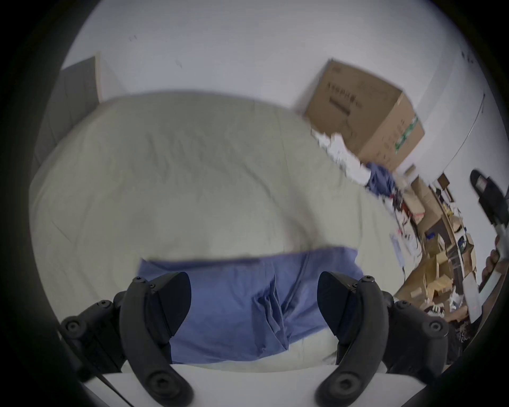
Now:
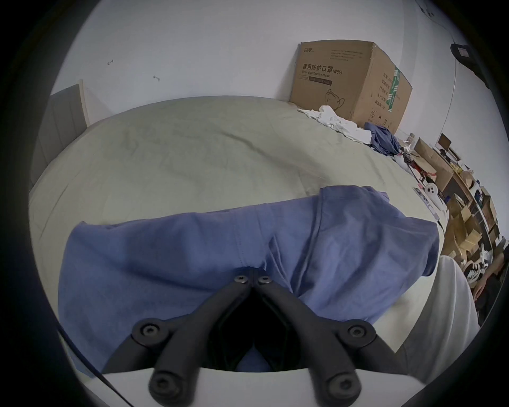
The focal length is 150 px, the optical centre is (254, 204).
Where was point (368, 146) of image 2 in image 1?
[364, 188]
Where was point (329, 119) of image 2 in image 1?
[337, 153]
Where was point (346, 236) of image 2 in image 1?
[314, 282]
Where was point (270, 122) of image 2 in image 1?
[285, 155]
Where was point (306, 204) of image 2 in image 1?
[297, 260]
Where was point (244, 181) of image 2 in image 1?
[261, 232]
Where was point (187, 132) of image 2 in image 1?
[213, 160]
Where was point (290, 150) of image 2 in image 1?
[296, 198]
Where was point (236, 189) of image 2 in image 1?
[255, 239]
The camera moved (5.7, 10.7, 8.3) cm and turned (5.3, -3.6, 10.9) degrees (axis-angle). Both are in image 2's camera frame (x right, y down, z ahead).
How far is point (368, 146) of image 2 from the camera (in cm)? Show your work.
Same point in image 1: (364, 188)
Lens distortion: too large to triangulate
Estimated depth ≈ 46.7 cm
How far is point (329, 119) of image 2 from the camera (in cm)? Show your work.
Same point in image 1: (337, 153)
Lens distortion: too large to triangulate
Estimated depth ≈ 53.6 cm
